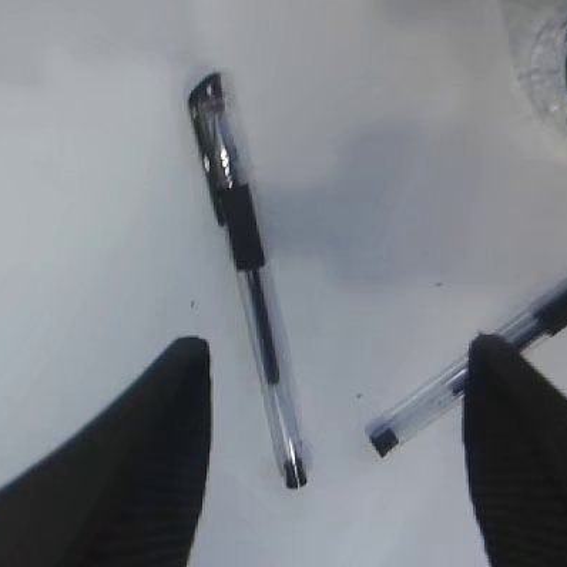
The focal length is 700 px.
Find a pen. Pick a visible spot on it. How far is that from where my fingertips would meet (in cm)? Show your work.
Where the fingertips would meet: pixel (340, 386), depth ≈ 12.0 cm
Pen: pixel (230, 190), depth ≈ 23.8 cm
Forward = object depth - fingertip depth = 23.8 - 12.0 = 11.8 cm
Right of the fingertips ≈ -3.5 cm
Down from the fingertips ≈ -3.6 cm
Distance = √(forward² + right² + down²) = √(11.8² + (-3.5)² + (-3.6)²) = 12.8 cm
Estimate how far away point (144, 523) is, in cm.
8.3
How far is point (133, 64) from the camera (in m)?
0.231
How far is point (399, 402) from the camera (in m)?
0.269
